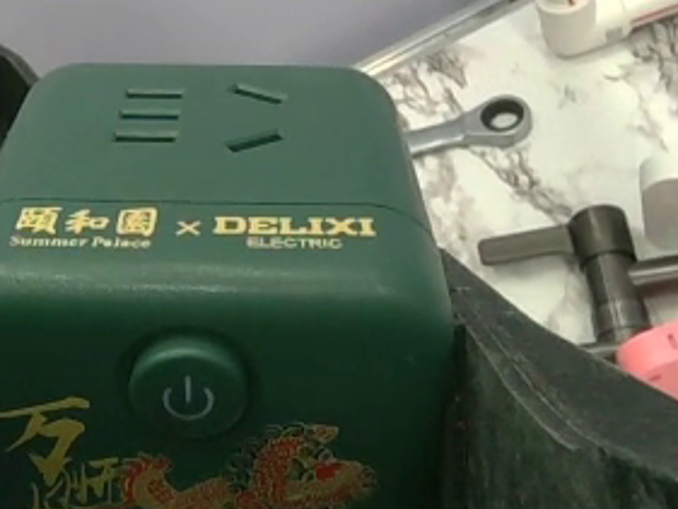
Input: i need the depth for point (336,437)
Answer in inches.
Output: ~4.1 inches
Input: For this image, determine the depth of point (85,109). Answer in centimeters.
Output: ~11.9 centimeters
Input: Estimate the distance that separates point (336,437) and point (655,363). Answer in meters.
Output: ~0.345 meters
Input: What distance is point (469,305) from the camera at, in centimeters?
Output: ~11.7 centimeters
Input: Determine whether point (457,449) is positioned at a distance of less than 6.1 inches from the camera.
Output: yes
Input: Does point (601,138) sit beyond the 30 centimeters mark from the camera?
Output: yes
